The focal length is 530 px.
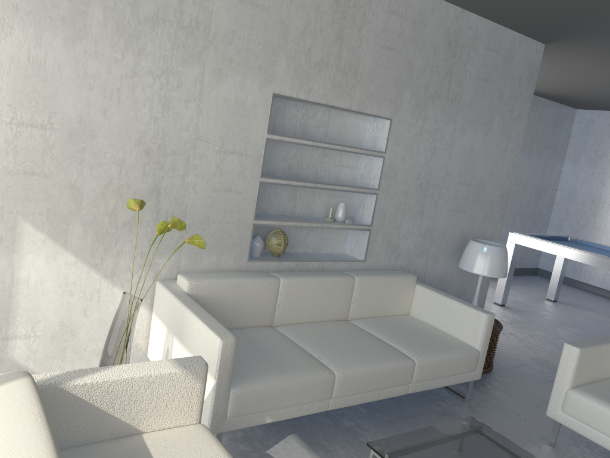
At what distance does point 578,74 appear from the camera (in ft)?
17.1

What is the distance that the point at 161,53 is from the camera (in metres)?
2.58

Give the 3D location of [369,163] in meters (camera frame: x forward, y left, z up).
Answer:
(3.66, -0.45, 0.45)

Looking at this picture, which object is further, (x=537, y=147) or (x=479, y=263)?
(x=537, y=147)

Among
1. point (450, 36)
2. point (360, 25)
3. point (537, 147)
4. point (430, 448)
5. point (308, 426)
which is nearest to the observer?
point (430, 448)

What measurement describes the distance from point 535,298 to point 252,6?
5.25m

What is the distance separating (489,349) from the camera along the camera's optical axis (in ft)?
12.5

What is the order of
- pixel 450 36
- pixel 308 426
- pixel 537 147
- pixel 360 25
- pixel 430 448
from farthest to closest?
pixel 537 147 > pixel 450 36 > pixel 360 25 > pixel 308 426 > pixel 430 448

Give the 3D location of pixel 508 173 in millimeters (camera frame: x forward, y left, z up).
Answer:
(4368, -1682, 461)

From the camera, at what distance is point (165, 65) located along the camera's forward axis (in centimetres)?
261

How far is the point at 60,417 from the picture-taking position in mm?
1664

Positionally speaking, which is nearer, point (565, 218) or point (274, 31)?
point (274, 31)

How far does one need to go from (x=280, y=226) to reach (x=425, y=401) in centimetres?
142

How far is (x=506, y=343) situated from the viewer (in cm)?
460

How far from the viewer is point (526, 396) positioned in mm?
3568

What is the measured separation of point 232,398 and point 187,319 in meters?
0.43

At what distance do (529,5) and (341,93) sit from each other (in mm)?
1327

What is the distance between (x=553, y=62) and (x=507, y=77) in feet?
3.67

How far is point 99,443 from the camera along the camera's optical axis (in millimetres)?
1735

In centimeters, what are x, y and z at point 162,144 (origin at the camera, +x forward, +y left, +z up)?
(269, 72, 43)

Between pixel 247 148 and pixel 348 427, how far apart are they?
63.4 inches

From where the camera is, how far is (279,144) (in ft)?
10.9

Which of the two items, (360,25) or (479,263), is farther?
(479,263)
